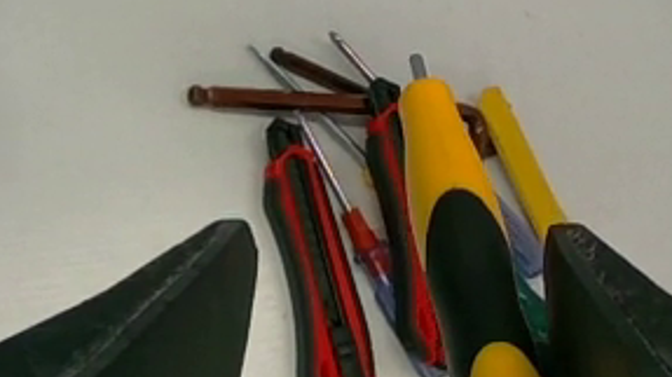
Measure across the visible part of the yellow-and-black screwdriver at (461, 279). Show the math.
Real size ≈ 1.3 cm
Edges: (429, 289), (512, 266)
Apparent size = sqrt((512 - 429)^2 + (289 - 266)^2) = 86 px
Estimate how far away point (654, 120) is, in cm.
66.1
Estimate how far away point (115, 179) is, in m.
0.435
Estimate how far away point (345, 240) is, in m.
0.494
